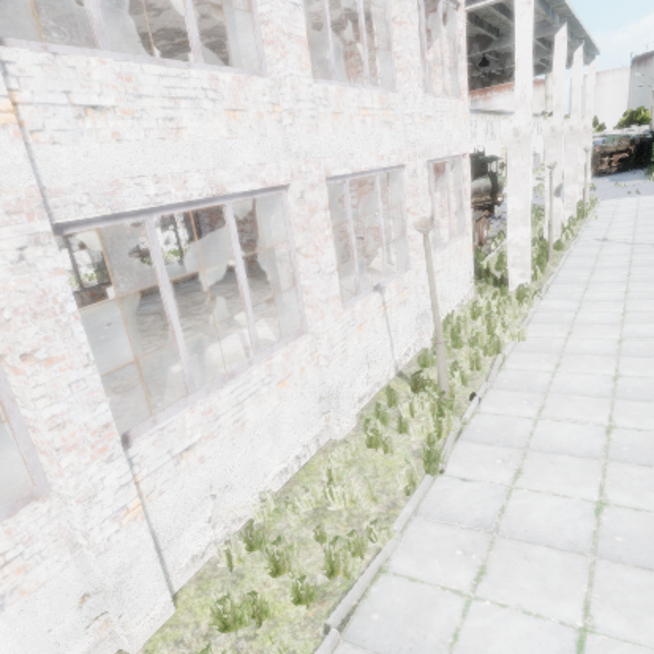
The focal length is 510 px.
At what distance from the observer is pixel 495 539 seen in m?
5.66

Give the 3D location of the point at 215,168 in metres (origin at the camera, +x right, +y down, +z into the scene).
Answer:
(-1.30, -1.79, 6.01)

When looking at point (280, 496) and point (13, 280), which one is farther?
point (280, 496)

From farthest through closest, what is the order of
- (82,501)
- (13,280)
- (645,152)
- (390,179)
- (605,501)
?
(645,152), (390,179), (605,501), (82,501), (13,280)

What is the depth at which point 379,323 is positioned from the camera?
1007 cm

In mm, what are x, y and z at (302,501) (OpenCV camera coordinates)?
(-339, 2358, 6542)

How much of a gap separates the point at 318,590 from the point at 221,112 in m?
5.50

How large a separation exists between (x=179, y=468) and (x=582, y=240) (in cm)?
2114

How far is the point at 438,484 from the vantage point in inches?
267

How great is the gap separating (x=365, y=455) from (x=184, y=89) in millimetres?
5462

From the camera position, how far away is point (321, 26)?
14.8 m

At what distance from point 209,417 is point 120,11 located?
9.64 m

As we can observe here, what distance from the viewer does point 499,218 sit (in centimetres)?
3287

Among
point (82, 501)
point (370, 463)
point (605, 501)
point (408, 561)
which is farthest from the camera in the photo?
point (370, 463)

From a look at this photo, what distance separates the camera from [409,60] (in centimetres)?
1048

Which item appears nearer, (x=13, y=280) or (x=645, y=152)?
(x=13, y=280)

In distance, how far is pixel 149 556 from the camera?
4.86 m

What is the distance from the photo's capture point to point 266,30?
6887 millimetres

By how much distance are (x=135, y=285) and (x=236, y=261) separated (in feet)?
39.0

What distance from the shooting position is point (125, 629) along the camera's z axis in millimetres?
4594

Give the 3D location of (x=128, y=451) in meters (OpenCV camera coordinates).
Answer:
(-2.00, 1.26, 4.90)

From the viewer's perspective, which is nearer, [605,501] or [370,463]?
[605,501]

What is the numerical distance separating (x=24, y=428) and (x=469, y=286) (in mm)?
13547
